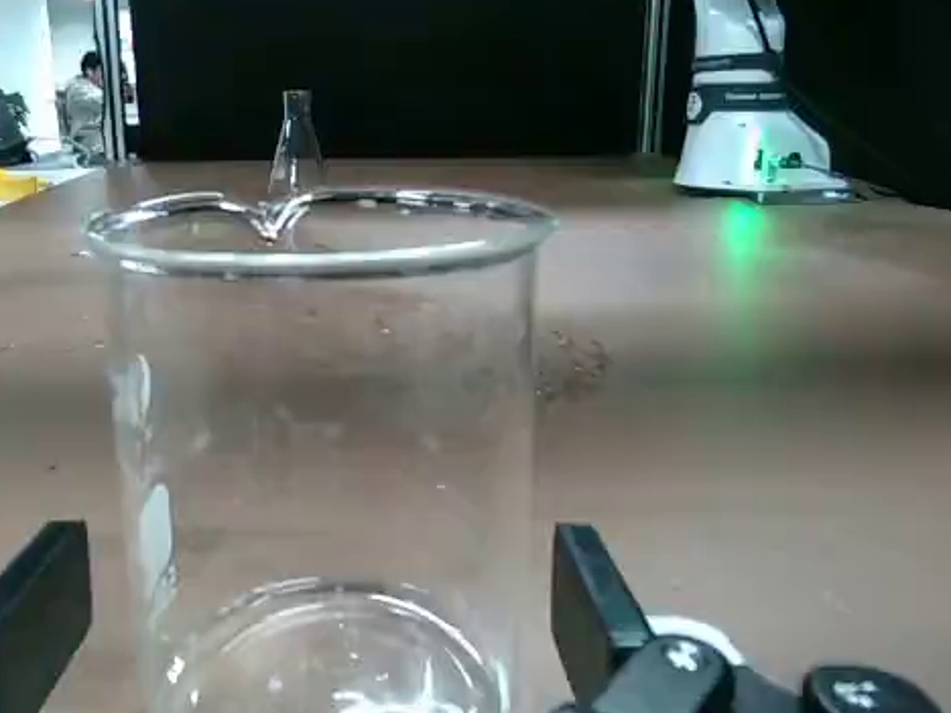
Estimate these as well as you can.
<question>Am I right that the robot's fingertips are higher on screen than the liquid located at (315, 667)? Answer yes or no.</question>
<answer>Yes</answer>
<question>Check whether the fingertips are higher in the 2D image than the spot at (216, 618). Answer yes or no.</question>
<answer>Yes</answer>
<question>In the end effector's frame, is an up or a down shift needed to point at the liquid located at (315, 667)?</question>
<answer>down</answer>
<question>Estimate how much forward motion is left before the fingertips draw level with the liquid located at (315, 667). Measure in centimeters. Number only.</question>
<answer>0.6</answer>
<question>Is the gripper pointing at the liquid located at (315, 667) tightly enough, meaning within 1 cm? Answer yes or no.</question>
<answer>No</answer>
